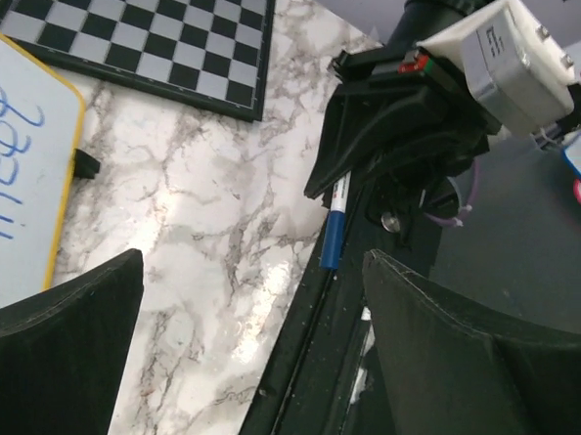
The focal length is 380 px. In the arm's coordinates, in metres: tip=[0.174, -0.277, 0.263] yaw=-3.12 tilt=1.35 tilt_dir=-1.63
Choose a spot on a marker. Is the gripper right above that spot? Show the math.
Marker: pixel (334, 231)
Where the gripper would land: (173, 342)
Gap right in the image ≈ 0.077 m
Gap up in the image ≈ 0.052 m
Image right, in the arm's axes = (cos(yaw), sin(yaw)) = (cos(-3.12), sin(-3.12)) = (-1.000, -0.022)
Image up, in the arm's axes = (-sin(yaw), cos(yaw)) = (0.022, -1.000)
Move = gap right * image right + gap up * image up = 0.077 * (-1.000, -0.022) + 0.052 * (0.022, -1.000) = (-0.076, -0.054) m
Target = tip + move = (0.174, -0.277) + (-0.076, -0.054) = (0.098, -0.331) m
Distance to move = sqrt((-0.076)^2 + (-0.054)^2) = 0.093 m
Lined up (within 0.02 m)? 0.093 >= 0.02, so no
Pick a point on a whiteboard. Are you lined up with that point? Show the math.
Whiteboard: pixel (19, 113)
Where the gripper would land: (173, 342)
Gap right in the image ≈ -0.161 m
Gap up in the image ≈ 0.175 m
Image right, in the arm's axes = (cos(yaw), sin(yaw)) = (cos(-3.12), sin(-3.12)) = (-1.000, -0.022)
Image up, in the arm's axes = (-sin(yaw), cos(yaw)) = (0.022, -1.000)
Move = gap right * image right + gap up * image up = -0.161 * (-1.000, -0.022) + 0.175 * (0.022, -1.000) = (0.165, -0.171) m
Target = tip + move = (0.174, -0.277) + (0.165, -0.171) = (0.339, -0.448) m
Distance to move = sqrt(0.165^2 + (-0.171)^2) = 0.238 m
Lined up (within 0.02 m)? 0.238 >= 0.02, so no
